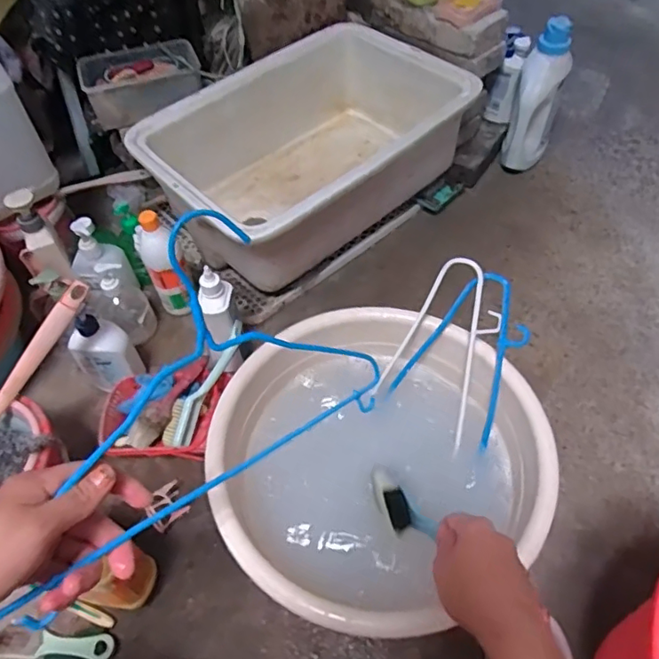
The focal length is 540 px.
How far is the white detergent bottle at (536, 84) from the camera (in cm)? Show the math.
Edge pixels: (562, 15), (513, 172)
True size ≈ 34.3 cm
Apparent size = √((562 − 513)² + (172 − 15)²) = 164 px
Depth = focal length × true size ÷ apparent size = 540 × 34.3 ÷ 164 = 112.9 cm
